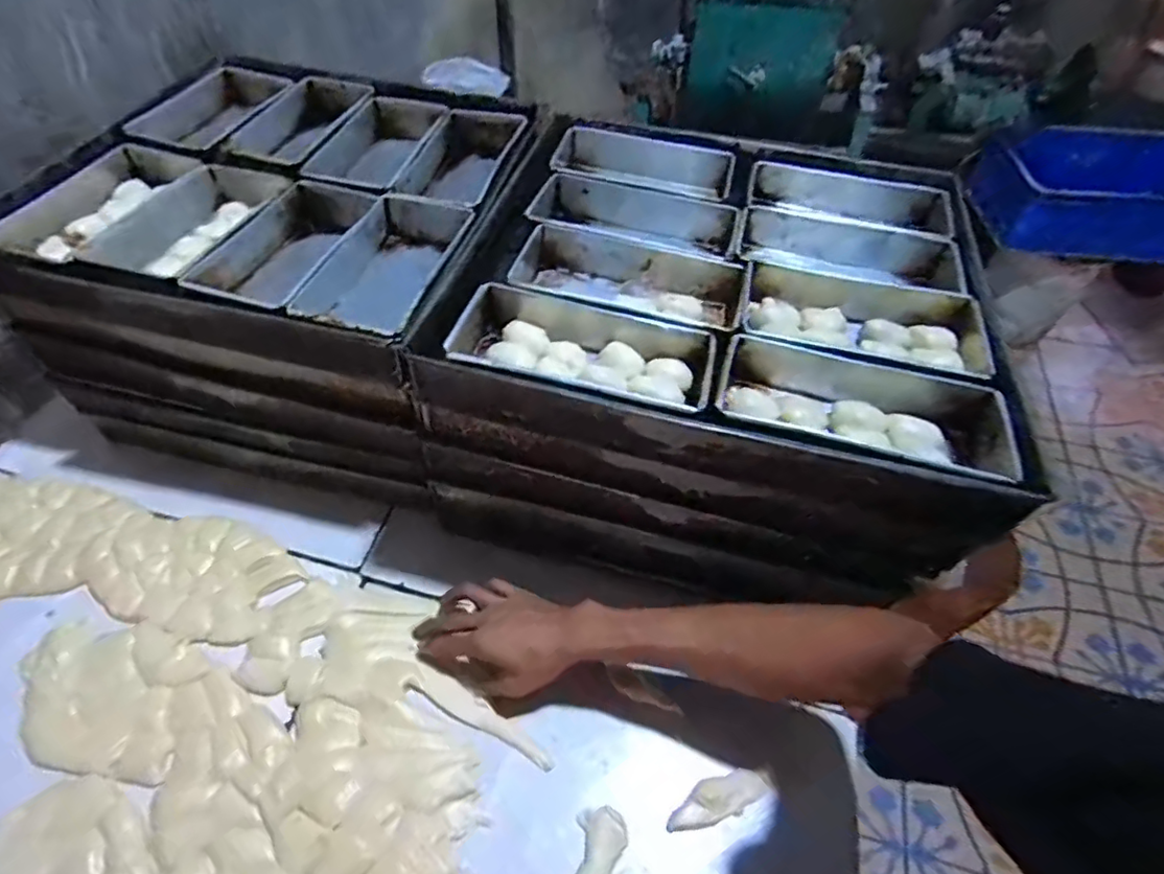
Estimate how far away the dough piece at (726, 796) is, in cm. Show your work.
Edges: (669, 816), (773, 787)
Real size ≈ 9.1 cm
Size in the image = √((773 − 669)² + (816 − 787)²) = 108 px
Focal length ≈ 610 px
Distance from the camera = focal length × real size ÷ size in the image = 610 × 9.1 ÷ 108 = 51.4 cm
